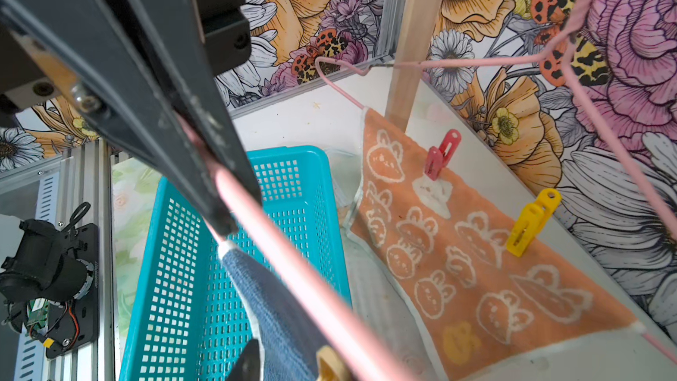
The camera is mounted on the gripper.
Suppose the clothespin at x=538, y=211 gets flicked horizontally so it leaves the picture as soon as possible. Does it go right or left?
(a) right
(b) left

a

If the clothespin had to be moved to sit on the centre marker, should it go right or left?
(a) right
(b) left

b

